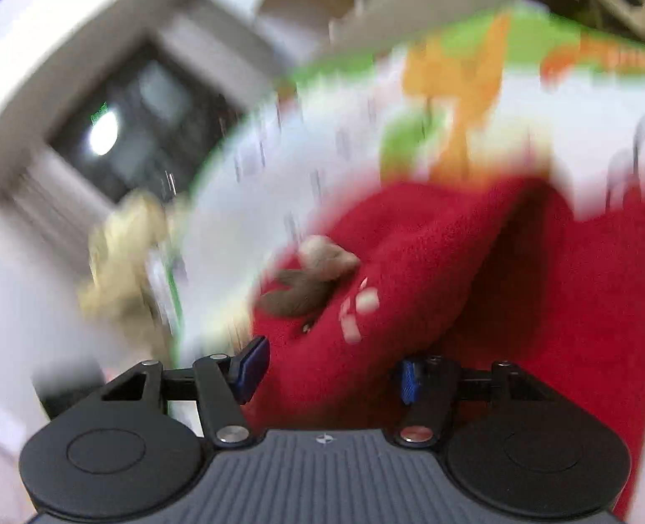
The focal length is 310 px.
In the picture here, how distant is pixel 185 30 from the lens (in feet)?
7.006

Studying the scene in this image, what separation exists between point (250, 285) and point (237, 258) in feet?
0.301

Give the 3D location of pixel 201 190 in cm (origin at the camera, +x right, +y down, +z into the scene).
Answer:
(-26.5, -15.8, 63.6)

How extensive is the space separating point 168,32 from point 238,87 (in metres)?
0.979

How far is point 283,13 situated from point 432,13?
1348 millimetres

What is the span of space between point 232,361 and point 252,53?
311.1 centimetres

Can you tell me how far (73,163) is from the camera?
2.007m

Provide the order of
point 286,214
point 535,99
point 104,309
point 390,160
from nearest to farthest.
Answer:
1. point 535,99
2. point 390,160
3. point 286,214
4. point 104,309

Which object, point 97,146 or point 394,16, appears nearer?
point 394,16

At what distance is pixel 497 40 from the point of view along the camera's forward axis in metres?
0.414

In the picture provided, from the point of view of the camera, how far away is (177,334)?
60.4cm

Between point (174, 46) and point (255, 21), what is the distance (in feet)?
3.628

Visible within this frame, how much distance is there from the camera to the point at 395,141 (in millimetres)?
519

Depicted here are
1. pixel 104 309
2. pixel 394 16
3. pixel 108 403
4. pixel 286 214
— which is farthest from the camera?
pixel 394 16

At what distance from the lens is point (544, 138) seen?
9.60 inches

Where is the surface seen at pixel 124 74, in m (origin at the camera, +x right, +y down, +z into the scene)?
(-1.843, -1.765, 2.081)

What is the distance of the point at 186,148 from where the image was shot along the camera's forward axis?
8.102 ft

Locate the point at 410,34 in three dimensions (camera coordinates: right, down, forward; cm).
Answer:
(38.5, -101.1, 107.4)

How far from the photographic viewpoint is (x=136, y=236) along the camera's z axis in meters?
0.976

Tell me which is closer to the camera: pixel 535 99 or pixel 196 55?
pixel 535 99

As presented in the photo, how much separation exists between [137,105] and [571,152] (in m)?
3.072

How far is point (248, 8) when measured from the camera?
153.0 cm
